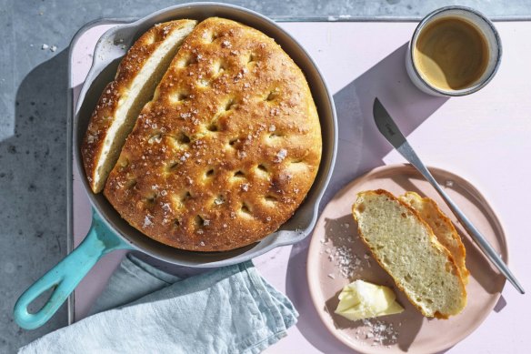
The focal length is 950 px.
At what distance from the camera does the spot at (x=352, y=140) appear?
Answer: 33 in
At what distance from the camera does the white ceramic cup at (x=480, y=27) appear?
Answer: 32 in
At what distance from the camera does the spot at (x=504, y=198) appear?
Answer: 33 in
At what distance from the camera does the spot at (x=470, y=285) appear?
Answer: 33 in
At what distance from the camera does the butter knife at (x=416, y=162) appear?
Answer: 32 in
